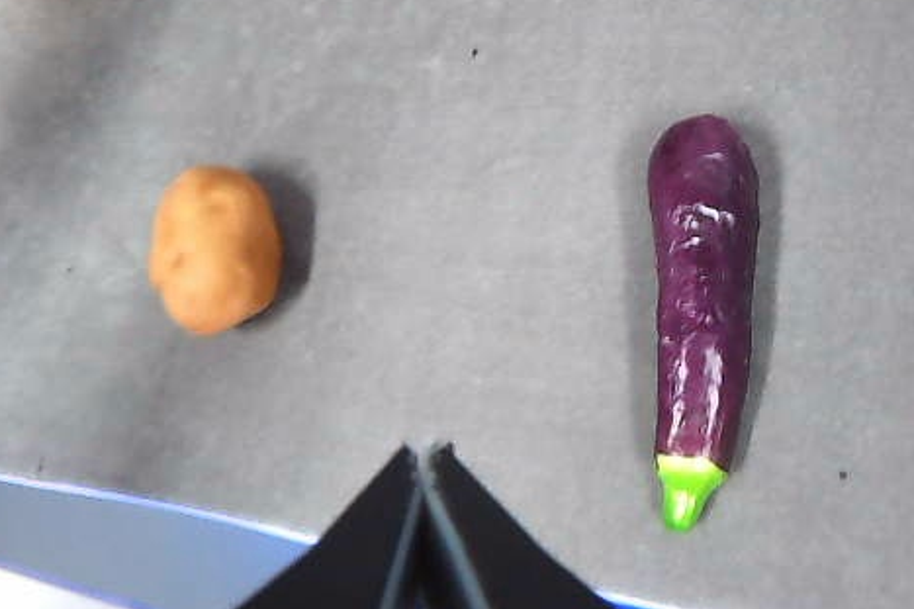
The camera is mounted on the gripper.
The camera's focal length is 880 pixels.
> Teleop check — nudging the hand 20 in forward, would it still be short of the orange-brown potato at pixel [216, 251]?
No
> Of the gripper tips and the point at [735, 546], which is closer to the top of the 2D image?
The gripper tips are closer to the top edge than the point at [735, 546].
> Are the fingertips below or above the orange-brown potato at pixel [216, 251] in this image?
In the image, the fingertips are below the orange-brown potato at pixel [216, 251].
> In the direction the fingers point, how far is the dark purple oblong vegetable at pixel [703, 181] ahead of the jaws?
Something like 22.7 cm.
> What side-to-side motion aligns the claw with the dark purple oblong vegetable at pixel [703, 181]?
10.8 cm to the right, roughly.
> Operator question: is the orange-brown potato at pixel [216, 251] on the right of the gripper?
No
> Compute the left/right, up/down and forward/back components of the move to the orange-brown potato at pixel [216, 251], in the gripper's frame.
It's 10.3 cm to the left, 6.1 cm down and 28.9 cm forward in the gripper's frame.
